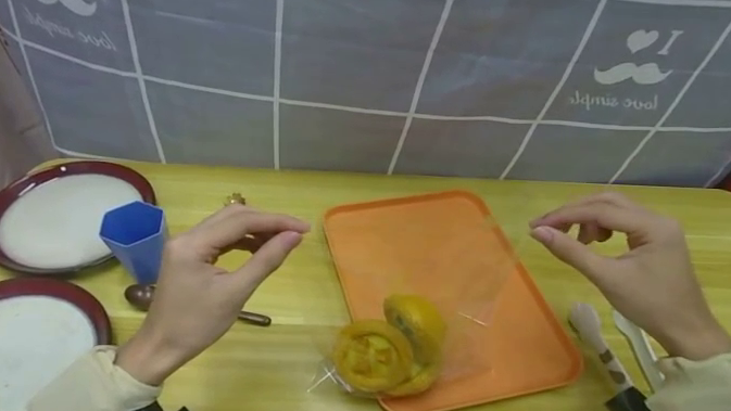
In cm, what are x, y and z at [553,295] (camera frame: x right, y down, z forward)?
(20.7, 11.1, 56.5)

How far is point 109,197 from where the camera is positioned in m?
0.61

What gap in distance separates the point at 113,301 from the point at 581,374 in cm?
48.8

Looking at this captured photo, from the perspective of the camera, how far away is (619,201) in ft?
1.20

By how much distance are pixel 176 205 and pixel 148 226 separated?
14.3 cm

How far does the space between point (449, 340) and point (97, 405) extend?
0.34m

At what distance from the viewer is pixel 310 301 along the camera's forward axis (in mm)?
554

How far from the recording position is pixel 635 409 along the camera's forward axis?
0.36 m

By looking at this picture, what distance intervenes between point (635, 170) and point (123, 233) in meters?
0.66

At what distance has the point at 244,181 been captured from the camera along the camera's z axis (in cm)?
69.3

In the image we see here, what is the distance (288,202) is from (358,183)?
0.10 m

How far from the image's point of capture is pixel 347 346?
1.479 feet

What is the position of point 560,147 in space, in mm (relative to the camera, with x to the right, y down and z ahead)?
(252, -83, 681)

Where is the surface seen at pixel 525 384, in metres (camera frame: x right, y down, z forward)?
(0.158, 0.197, 0.496)

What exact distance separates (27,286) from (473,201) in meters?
0.54

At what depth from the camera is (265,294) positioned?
56.3 centimetres

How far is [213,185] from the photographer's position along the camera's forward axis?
0.68 meters

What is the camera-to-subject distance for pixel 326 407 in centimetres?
46.8
